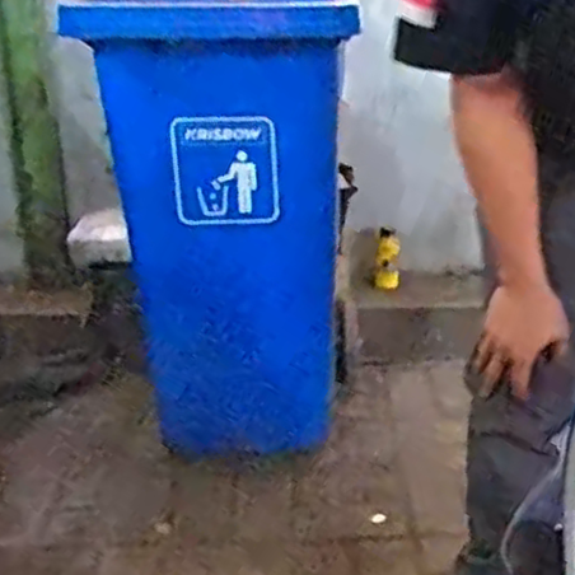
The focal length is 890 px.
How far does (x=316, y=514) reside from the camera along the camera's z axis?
1.778 m

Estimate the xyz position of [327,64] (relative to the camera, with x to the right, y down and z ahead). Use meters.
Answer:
(0.069, -0.370, 1.474)

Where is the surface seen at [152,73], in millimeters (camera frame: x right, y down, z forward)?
(-206, -333, 1417)

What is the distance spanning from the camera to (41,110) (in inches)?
88.40

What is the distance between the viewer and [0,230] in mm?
2427

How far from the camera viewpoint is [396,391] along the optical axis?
2.169m

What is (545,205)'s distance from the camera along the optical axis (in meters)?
1.031

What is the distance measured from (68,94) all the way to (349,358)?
0.977 meters

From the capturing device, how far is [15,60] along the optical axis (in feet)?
7.067

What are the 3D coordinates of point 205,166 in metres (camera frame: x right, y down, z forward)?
(-0.136, -0.207, 1.541)

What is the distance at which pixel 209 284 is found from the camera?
5.455 feet

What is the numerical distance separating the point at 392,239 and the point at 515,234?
121.2cm

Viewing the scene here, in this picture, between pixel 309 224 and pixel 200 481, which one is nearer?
pixel 309 224

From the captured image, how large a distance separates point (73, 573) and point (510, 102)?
3.754 feet

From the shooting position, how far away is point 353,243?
226.2 centimetres

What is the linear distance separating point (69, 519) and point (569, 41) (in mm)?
1207

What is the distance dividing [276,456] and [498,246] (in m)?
0.960

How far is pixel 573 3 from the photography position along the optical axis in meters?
0.853

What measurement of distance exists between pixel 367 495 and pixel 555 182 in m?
0.983

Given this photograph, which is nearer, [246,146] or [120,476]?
[246,146]
